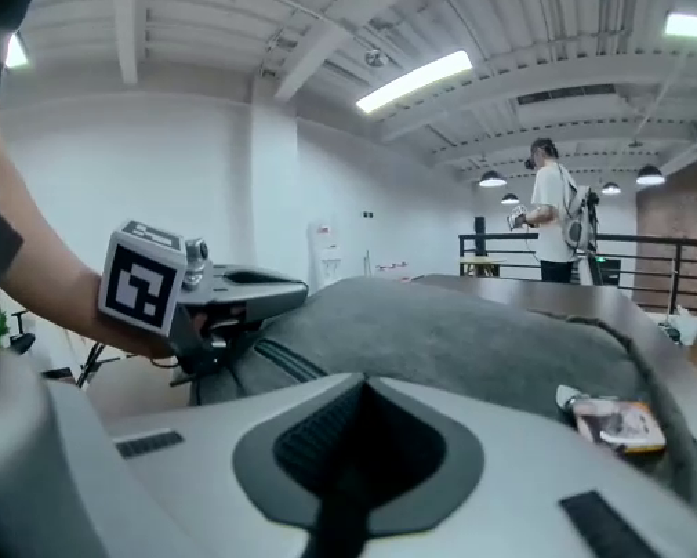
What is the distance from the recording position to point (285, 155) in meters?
2.083

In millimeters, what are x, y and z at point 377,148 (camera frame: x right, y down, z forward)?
(469, -2259, 3175)

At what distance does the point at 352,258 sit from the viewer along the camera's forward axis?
3.162m

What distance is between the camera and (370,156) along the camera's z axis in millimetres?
3122

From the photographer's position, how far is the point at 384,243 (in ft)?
11.575

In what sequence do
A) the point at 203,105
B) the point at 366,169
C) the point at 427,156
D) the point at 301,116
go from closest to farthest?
the point at 203,105 < the point at 301,116 < the point at 366,169 < the point at 427,156

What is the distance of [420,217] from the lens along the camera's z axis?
4074 millimetres

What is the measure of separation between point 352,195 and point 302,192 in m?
0.825

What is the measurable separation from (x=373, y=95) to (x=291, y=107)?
101.6cm

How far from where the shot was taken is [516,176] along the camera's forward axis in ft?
13.322

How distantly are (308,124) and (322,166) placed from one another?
2.021 ft

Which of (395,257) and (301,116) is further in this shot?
(395,257)

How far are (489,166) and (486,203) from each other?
1.048 metres

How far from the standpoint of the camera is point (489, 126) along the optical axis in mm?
2773

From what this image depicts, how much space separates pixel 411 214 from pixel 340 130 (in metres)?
2.099

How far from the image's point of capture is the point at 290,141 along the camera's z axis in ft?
6.835

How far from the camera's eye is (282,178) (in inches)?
83.22

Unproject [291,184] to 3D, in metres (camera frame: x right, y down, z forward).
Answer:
(-0.654, -1.061, 2.191)

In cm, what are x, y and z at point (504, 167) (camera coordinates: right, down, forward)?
(410.7, -295.5, 417.6)

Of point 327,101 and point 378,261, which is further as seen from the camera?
point 378,261

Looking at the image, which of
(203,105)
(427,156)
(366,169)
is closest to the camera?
(203,105)

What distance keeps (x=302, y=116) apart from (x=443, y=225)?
390.5cm

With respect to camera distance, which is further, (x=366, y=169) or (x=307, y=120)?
(x=366, y=169)
